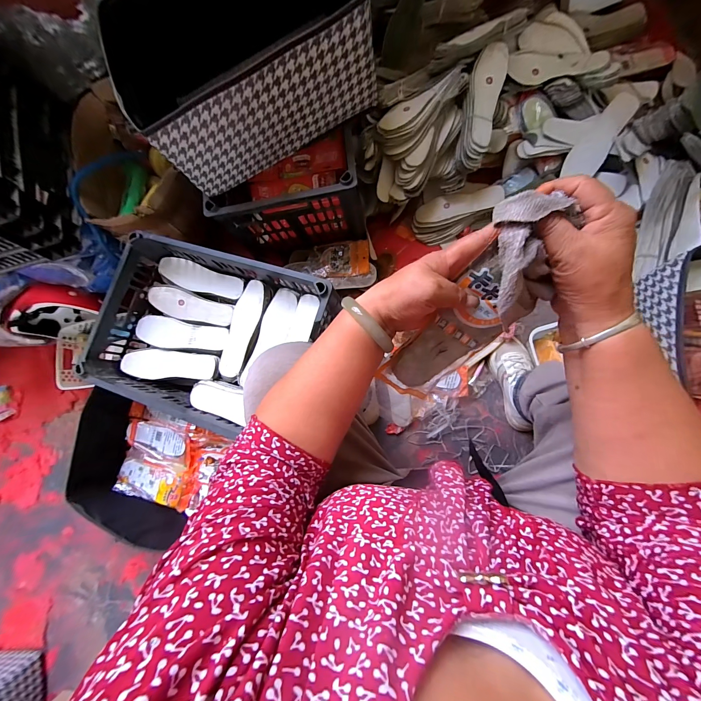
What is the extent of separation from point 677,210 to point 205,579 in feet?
3.142

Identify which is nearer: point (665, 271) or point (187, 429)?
point (665, 271)

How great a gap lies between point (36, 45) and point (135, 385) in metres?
0.775

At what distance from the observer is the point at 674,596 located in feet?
0.650

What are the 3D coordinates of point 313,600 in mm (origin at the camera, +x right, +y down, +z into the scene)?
(-23, 154, 186)

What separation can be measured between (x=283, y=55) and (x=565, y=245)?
517 millimetres

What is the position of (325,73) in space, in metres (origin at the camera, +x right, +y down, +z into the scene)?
(-0.042, -0.468, 0.510)

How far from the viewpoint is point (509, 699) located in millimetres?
152

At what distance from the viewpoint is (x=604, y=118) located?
0.679 metres

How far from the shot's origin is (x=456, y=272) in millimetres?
285

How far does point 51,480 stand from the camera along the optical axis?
987 millimetres

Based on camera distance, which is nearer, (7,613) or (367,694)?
(367,694)

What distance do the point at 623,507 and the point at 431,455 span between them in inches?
20.94

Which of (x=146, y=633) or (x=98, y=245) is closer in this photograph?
(x=146, y=633)

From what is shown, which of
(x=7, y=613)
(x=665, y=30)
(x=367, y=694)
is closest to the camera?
(x=367, y=694)

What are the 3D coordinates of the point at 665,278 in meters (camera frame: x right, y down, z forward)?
(0.520, -0.119, 0.499)

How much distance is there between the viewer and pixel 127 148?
82.5 centimetres

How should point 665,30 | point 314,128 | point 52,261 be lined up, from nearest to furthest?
point 314,128
point 52,261
point 665,30

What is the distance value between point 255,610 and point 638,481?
0.305 m

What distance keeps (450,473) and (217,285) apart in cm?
67.4

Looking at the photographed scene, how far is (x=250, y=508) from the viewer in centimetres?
23.5

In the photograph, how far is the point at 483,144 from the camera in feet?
2.283

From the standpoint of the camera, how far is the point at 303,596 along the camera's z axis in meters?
0.186
